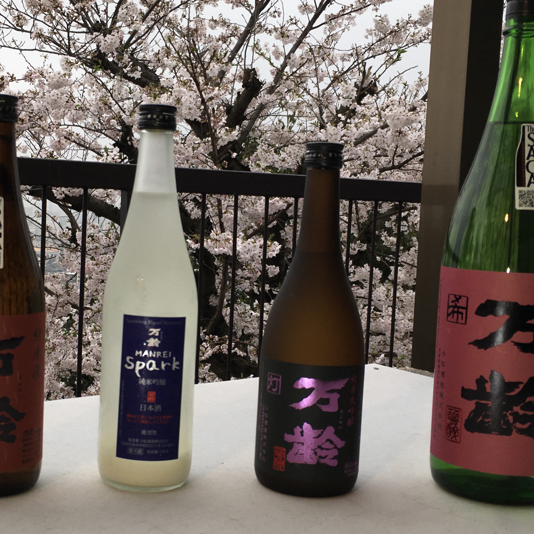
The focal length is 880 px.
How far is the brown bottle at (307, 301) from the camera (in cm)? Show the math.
Endpoints: (325, 142), (305, 495)
Physical size ~ 28.7 cm
Size in the image = sqrt((325 - 305)**2 + (495 - 142)**2) = 354 px
Depth = focal length * physical size / size in the image = 880 * 28.7 / 354 = 71.3 cm
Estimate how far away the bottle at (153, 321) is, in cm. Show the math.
Endpoints: (158, 103), (143, 492)
Physical size ~ 31.1 cm
Size in the image = sqrt((158 - 143)**2 + (492 - 103)**2) = 389 px
Depth = focal length * physical size / size in the image = 880 * 31.1 / 389 = 70.4 cm
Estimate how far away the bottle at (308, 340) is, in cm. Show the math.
Endpoints: (326, 141), (303, 496)
Physical size ~ 28.8 cm
Size in the image = sqrt((326 - 303)**2 + (496 - 141)**2) = 356 px
Depth = focal length * physical size / size in the image = 880 * 28.8 / 356 = 71.2 cm
